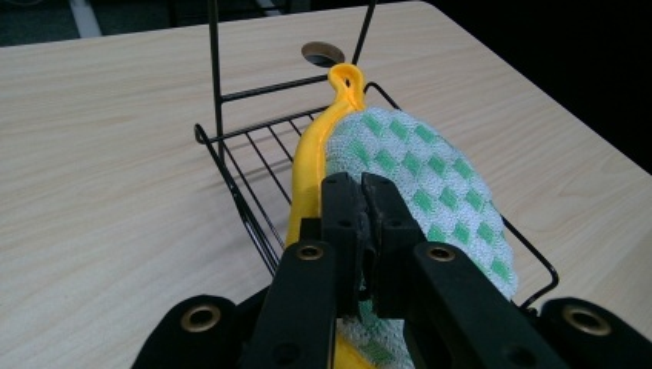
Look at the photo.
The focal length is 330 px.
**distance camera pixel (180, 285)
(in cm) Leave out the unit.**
19.9

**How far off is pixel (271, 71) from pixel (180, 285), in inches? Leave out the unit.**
8.8

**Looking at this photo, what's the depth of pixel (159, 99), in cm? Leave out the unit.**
28.3

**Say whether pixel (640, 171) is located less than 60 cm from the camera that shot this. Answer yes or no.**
yes

